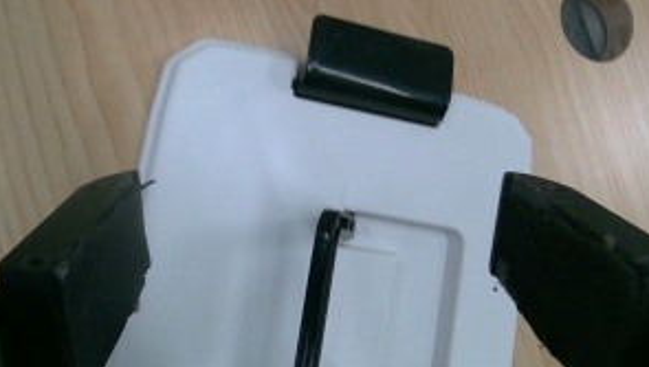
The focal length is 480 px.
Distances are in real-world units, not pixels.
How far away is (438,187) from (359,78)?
0.06 metres

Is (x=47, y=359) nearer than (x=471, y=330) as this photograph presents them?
Yes

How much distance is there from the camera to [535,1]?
27.7 cm

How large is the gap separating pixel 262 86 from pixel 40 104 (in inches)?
3.88

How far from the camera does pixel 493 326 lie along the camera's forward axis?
22.9 centimetres

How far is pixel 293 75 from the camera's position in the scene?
203 millimetres

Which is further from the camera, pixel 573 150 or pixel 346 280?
pixel 573 150

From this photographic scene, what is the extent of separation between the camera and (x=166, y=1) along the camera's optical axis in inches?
8.51

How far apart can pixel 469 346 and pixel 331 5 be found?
0.17 m

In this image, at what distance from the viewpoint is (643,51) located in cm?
29.6

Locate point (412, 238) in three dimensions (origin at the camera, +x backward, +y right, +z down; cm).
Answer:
(-22.2, 3.9, 2.5)

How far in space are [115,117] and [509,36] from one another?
21.1 cm

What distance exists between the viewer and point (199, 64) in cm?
19.2

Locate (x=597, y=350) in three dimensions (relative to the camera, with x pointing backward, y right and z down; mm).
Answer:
(-75, 40, 25)

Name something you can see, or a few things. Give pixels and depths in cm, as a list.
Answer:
- thin black handle (315, 335): 17.8 cm
- black latch clips (377, 71): 20.3 cm

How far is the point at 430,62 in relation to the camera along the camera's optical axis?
21.0cm

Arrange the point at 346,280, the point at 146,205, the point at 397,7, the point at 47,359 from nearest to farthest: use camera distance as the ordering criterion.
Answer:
the point at 47,359
the point at 146,205
the point at 346,280
the point at 397,7

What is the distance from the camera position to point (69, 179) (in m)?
0.20
